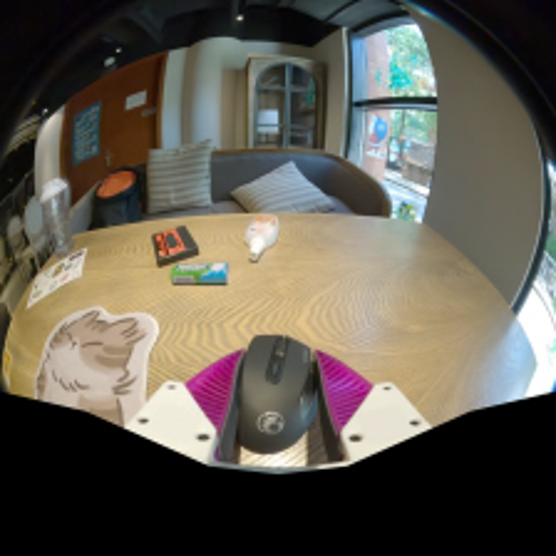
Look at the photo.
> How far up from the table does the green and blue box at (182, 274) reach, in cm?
2.2
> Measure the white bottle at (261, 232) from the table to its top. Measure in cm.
2.4
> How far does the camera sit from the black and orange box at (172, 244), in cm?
36.6
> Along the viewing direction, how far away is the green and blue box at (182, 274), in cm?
29.4
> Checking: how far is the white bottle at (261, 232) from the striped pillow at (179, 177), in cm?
103.7
